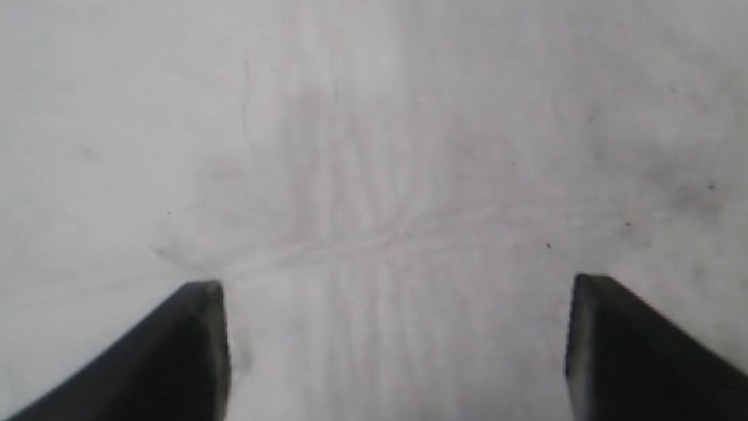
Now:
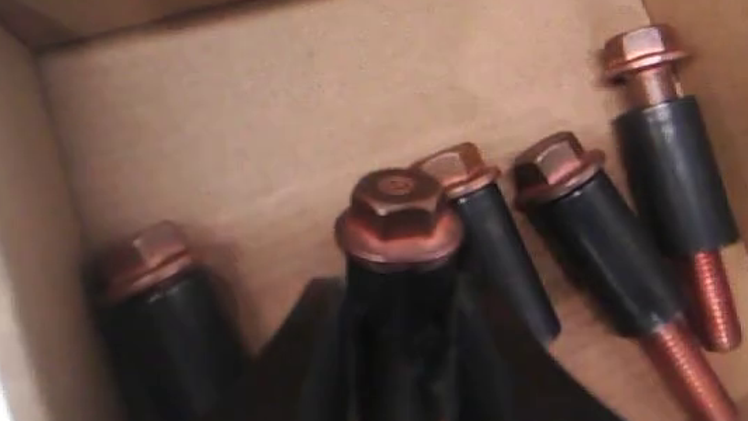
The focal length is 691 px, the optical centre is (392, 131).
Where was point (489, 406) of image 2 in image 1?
on the gripper
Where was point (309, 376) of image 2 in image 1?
on the gripper
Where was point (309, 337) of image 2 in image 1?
on the gripper
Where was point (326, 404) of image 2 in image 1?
on the gripper
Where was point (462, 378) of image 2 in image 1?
on the gripper
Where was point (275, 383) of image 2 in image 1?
on the gripper
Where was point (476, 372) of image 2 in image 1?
on the gripper
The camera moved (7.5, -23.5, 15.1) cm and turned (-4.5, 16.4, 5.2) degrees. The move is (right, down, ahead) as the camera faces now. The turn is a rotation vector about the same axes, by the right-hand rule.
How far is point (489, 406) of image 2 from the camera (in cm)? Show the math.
Match in image 1: it moves with the camera, so can't triangulate
Depth ≈ 8.2 cm
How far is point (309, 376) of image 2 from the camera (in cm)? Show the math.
Match in image 1: it moves with the camera, so can't triangulate
Depth ≈ 8.3 cm
